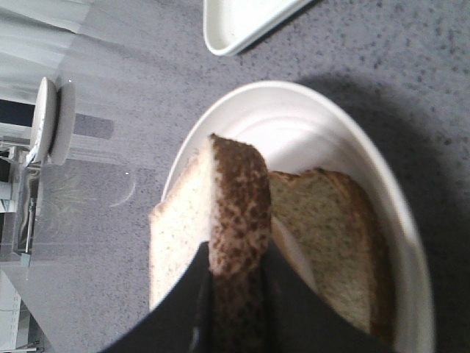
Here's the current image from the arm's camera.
I'd like to know the width of the bread seen at <325, 209>.
Answer:
roughly 1.2in
